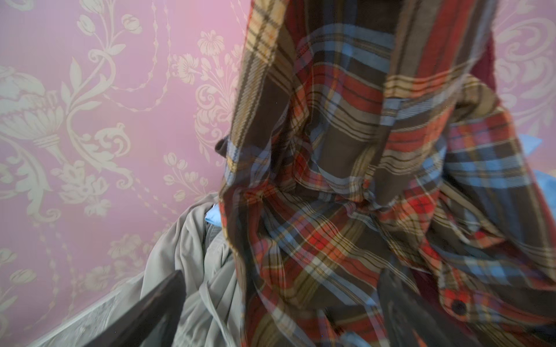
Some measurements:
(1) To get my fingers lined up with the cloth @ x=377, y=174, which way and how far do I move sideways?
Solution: 3.3 in right
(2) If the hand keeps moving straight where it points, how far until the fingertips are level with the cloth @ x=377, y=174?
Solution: approx. 3.2 in
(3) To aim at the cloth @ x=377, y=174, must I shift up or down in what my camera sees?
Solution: up
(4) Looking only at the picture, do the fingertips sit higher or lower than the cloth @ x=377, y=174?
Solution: lower
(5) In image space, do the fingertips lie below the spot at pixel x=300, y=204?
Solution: yes
